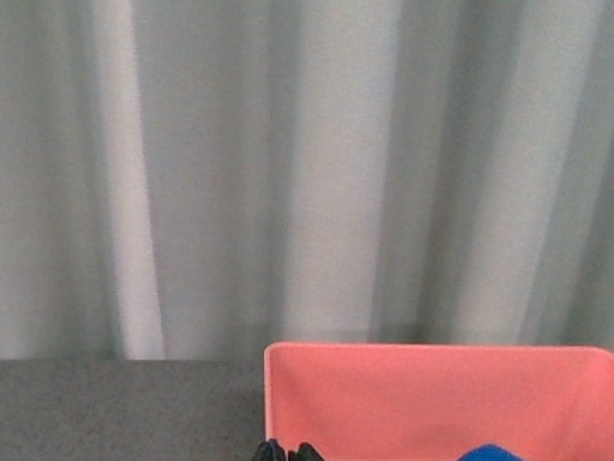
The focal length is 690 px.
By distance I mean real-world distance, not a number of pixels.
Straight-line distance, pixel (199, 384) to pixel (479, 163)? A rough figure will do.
I get 306 millimetres.
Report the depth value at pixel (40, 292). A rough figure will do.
The depth is 618 millimetres.
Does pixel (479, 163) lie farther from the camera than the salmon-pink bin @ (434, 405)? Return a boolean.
True
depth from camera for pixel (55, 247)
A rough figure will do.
613 millimetres from the camera.
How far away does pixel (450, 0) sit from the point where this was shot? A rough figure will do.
That's 561 millimetres.
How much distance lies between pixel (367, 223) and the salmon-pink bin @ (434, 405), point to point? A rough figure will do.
About 168 millimetres.
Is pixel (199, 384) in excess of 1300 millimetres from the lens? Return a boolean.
False
